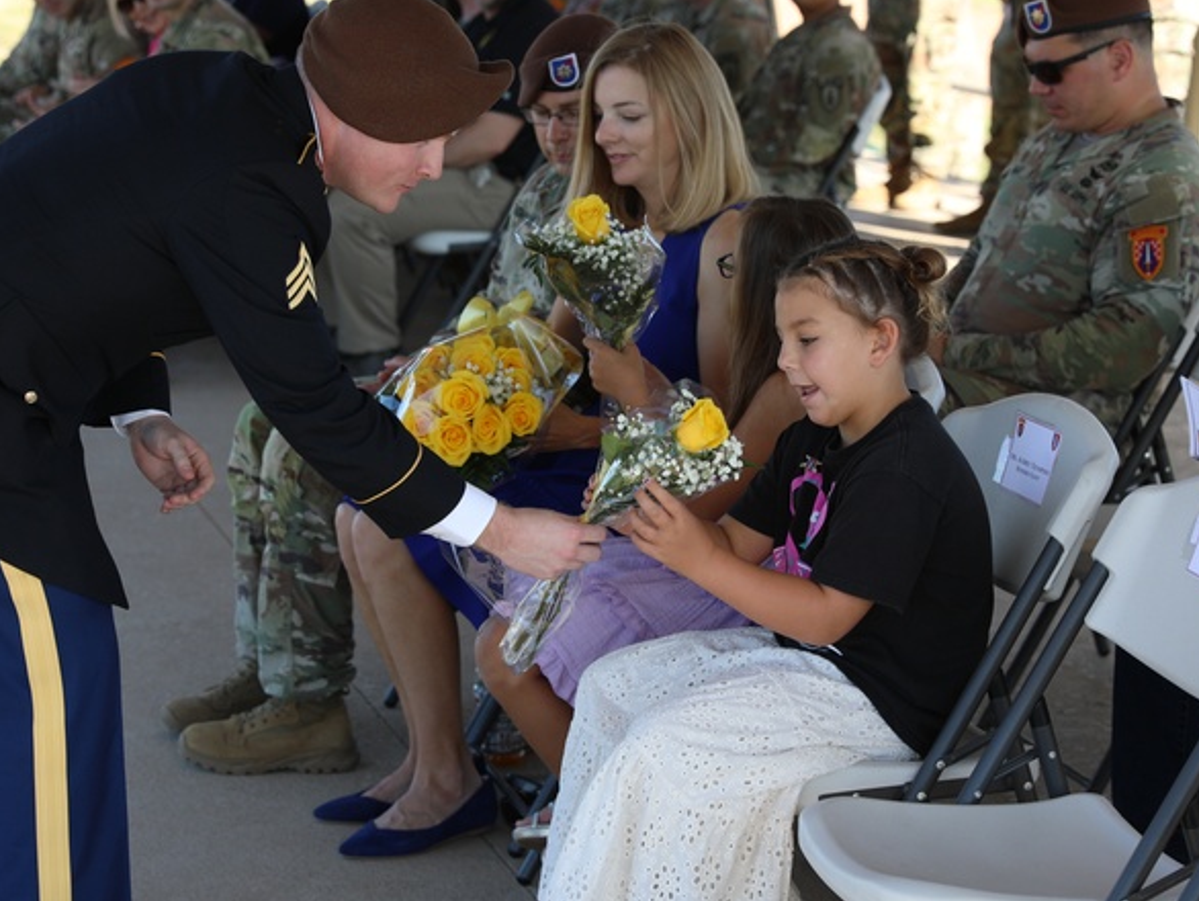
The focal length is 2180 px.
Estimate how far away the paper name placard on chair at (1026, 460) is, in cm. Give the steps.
Endpoints: (1038, 421), (1014, 494)
Real size ≈ 11.5 cm
Size in the image = √((1038 − 1014)² + (494 − 421)²) = 77 px
Distance from the camera = focal length × real size ÷ size in the image = 2180 × 11.5 ÷ 77 = 325.6 cm
